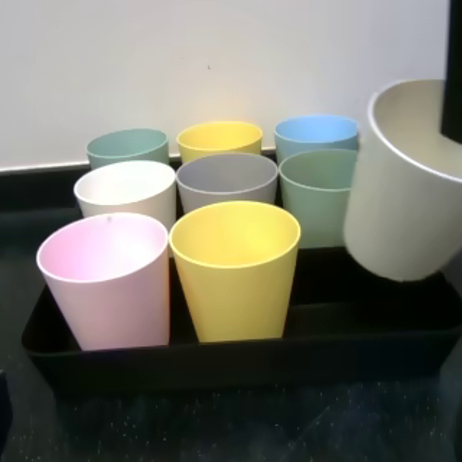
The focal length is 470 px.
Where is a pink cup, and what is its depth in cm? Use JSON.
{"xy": [100, 259], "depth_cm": 31.0}
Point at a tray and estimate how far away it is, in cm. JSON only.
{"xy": [364, 344], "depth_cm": 27.0}
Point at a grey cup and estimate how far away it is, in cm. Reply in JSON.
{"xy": [223, 178], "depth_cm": 38.8}
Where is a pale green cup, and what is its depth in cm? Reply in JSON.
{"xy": [315, 172], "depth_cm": 39.4}
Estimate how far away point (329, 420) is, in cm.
27.5
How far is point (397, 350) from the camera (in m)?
0.274
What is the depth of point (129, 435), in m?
0.275
